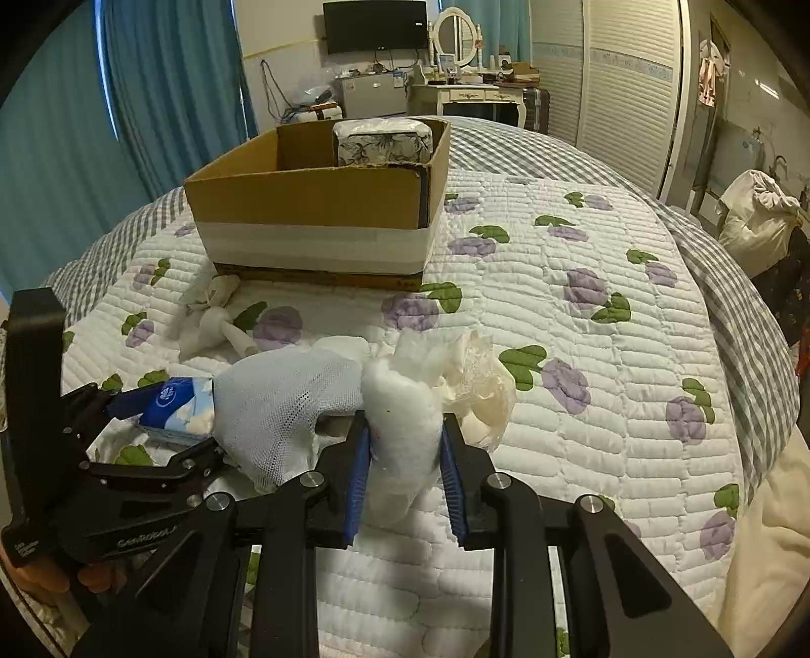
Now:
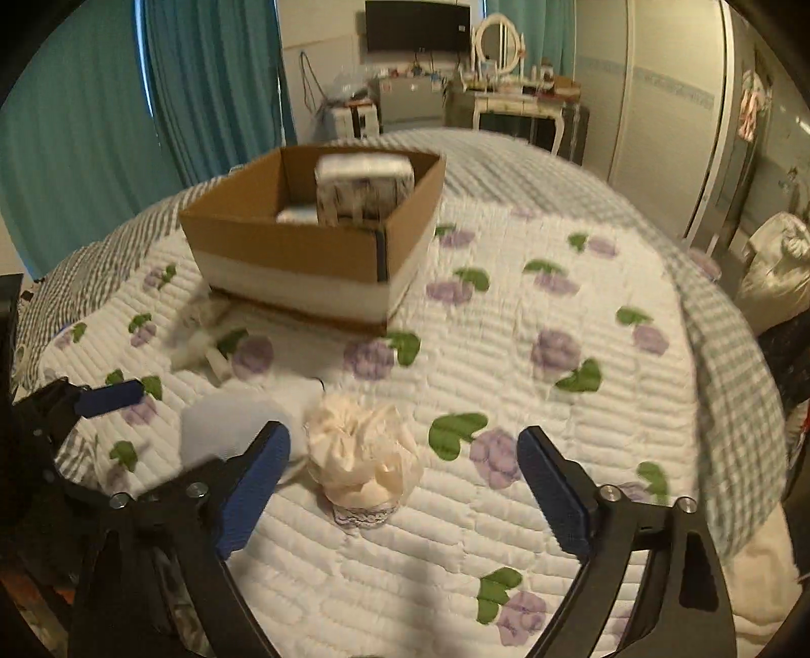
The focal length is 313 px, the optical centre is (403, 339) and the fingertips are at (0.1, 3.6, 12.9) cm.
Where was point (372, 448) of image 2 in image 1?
[471, 371]
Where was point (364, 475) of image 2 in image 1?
[462, 406]
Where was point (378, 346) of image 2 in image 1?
[417, 299]
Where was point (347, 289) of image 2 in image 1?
[384, 239]
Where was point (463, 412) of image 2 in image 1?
[523, 346]
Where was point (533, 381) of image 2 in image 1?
[572, 316]
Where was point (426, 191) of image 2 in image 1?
[444, 147]
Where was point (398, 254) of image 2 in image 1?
[434, 200]
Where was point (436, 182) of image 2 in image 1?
[447, 144]
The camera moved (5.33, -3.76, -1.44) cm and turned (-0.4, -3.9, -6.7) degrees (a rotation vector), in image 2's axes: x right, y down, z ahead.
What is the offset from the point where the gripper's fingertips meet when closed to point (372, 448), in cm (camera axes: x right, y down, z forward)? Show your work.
Match in image 1: (471, 371)
Lens distortion: small
Without the rotation = (471, 371) rotated by (0.4, 3.9, 6.7) degrees = (489, 378)
Parallax in x = 489 - 372 = 117 px
Pixels from centre = 489 - 403 = 86 px
Depth = (focal length * move right - pixels from centre * move ahead) / parallax = (313 * 5.33 - 86 * (-1.44)) / 117 = (1668.29 - (-123.84)) / 117 = 1792.13 / 117 = 15.3 cm
Right of the camera: about -1.6 cm
Down from the camera: about 5.6 cm
From the fingertips = (right, down, depth) - fingertips = (-1.6, 5.6, 15.3) - (0.1, 3.6, 12.9) = (-1.7, 2.0, 2.4) cm
Between the fingers? no
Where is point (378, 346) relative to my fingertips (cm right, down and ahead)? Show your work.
Match in image 1: (417, 299)
Lens distortion: small
Without the rotation = (417, 299) rotated by (0.4, 3.9, 6.7) degrees = (443, 300)
Parallax in x = 443 - 378 = 65 px
Pixels from centre = 443 - 403 = 40 px
Depth = (focal length * move right - pixels from centre * move ahead) / parallax = (313 * 5.33 - 40 * (-1.44)) / 65 = (1668.29 - (-57.6)) / 65 = 1725.89 / 65 = 26.6 cm
Right of the camera = (x - centre x) * depth / focal length = (378 - 403) * 26.6 / 313 = -2.1 cm
Down from the camera = (y - centre y) * depth / focal length = (346 - 339) * 26.6 / 313 = 0.6 cm
From the fingertips = (right, down, depth) - fingertips = (-2.1, 0.6, 26.6) - (0.1, 3.6, 12.9) = (-2.2, -3.0, 13.7) cm
Between the fingers? no
